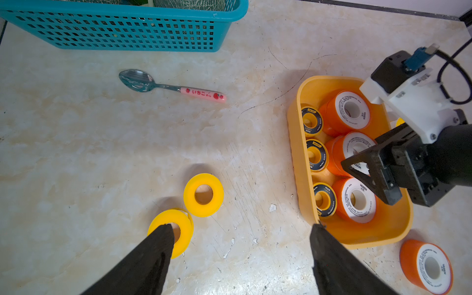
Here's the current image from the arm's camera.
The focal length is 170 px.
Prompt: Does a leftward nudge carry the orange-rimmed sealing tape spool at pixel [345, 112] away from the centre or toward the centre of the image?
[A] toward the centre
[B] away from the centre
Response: A

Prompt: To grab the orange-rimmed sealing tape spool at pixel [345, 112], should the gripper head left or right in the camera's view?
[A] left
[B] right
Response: B

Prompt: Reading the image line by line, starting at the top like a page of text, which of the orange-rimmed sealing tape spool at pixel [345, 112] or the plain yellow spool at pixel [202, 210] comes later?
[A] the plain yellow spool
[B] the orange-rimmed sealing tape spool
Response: A

